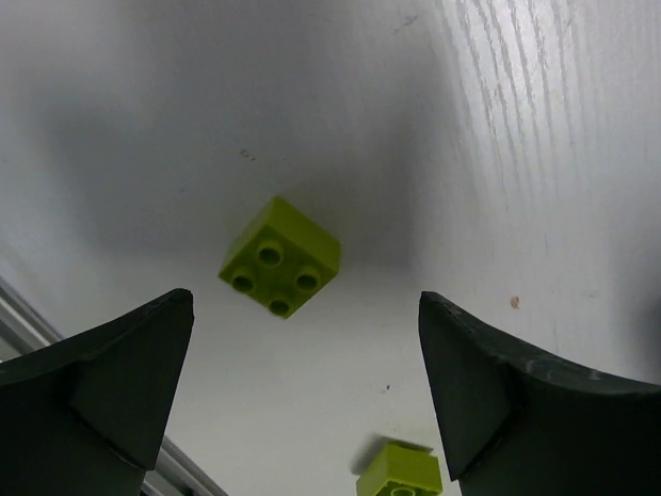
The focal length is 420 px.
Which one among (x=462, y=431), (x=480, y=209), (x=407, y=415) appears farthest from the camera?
(x=407, y=415)

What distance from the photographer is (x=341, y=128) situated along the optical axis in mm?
139

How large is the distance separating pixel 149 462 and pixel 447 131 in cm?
13.3

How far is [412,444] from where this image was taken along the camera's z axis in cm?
23.8

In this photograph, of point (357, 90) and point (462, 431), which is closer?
point (462, 431)

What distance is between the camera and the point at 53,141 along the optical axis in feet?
0.480

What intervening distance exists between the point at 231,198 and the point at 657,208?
0.496 ft

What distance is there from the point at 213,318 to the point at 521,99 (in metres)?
0.150

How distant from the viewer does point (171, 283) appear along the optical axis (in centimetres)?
18.1

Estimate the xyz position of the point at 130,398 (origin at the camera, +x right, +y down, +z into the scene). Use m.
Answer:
(-0.049, 0.037, 0.100)

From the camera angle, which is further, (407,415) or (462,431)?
(407,415)

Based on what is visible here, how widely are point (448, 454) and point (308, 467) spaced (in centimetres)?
17.3

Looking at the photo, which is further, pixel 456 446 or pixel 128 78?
pixel 128 78

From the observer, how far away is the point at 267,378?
0.697ft

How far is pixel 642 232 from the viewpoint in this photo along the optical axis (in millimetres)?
154

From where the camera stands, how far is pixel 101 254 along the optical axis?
17.4 centimetres

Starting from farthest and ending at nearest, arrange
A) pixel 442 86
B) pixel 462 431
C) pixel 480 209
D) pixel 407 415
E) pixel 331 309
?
1. pixel 407 415
2. pixel 331 309
3. pixel 480 209
4. pixel 442 86
5. pixel 462 431

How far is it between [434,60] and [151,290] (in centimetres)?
14.6

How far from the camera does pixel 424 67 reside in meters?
0.127

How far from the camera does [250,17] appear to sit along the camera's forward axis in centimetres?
12.2

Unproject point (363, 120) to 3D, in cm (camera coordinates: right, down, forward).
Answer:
(1.0, -4.1, 13.7)

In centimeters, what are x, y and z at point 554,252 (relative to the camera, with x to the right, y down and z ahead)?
(8.5, 0.2, 16.0)

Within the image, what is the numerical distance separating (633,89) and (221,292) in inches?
6.43
